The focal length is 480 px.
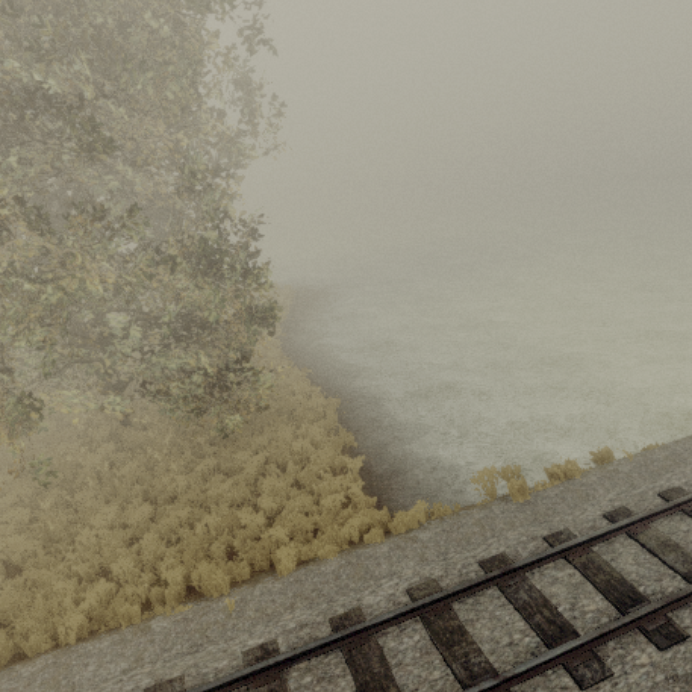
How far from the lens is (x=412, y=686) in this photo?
6.31 meters

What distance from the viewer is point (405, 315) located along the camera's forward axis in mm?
24789

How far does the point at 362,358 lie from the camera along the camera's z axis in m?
19.9

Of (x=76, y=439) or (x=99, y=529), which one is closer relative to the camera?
(x=99, y=529)

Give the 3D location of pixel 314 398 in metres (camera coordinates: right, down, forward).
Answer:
(-0.99, 1.71, 15.23)

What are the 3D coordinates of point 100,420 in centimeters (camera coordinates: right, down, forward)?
(-769, 237, 1531)

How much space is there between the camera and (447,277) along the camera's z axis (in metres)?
31.0

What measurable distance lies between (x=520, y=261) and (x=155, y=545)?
1189 inches

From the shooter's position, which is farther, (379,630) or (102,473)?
(102,473)

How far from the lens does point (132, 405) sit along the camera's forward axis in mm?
16028

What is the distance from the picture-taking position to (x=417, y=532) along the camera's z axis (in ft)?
31.0

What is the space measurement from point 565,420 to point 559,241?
93.4ft

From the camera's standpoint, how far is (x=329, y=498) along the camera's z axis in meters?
10.6

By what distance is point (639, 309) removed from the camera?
2324 centimetres

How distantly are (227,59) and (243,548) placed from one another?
11699 millimetres

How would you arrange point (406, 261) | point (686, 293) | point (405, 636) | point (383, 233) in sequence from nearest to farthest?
point (405, 636), point (686, 293), point (406, 261), point (383, 233)

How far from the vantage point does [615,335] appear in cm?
2039

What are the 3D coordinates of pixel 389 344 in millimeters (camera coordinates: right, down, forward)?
(1938, -13, 21146)

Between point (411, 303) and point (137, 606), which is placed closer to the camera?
point (137, 606)

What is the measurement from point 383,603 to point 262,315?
8146 millimetres

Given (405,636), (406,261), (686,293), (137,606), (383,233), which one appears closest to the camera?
(405,636)

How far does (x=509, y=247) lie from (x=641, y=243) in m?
9.34

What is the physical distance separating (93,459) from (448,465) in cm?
966
